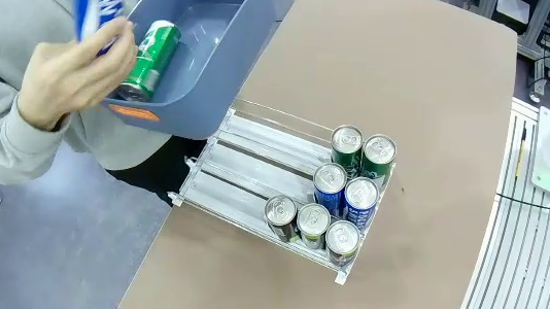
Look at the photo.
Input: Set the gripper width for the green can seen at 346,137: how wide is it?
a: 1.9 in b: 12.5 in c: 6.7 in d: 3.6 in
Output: a
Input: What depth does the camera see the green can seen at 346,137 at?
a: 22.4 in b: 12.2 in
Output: a
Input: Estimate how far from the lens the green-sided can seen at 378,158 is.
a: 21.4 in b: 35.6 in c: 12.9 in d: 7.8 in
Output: a
